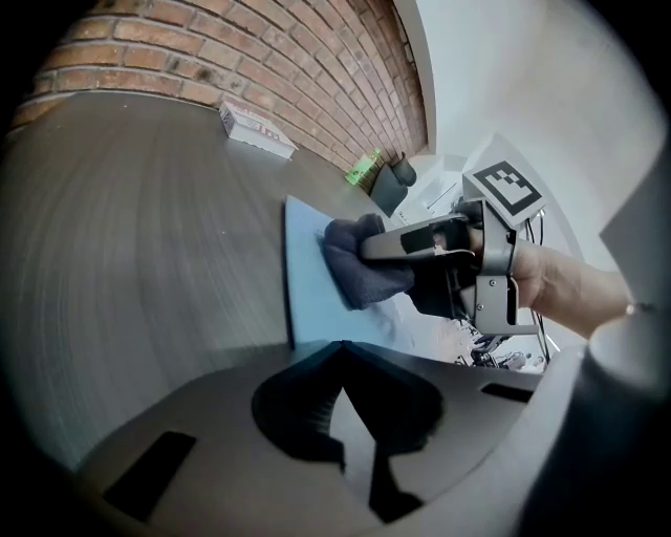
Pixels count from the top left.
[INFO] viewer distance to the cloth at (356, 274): 153 millimetres
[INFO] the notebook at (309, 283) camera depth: 136 millimetres
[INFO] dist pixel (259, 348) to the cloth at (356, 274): 105 millimetres
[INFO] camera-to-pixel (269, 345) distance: 88 millimetres
